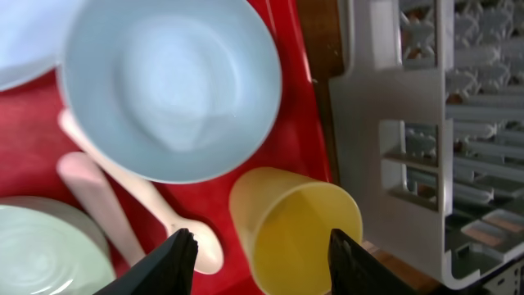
Q: gripper-frame offset to the red tray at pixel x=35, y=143? Use a full sentence.
A: 14.5 cm to the left, 0.0 cm up and 8.2 cm forward to get there.
Q: Robot self-check: advance 5.3 cm in gripper direction; still short of the white spoon at pixel x=80, y=174? (Y/N)
A: Y.
Q: How far across, left or right, is the white spoon at pixel x=80, y=174 from the jaws? Tell me briefly.
A: Close to 12.3 cm to the left.
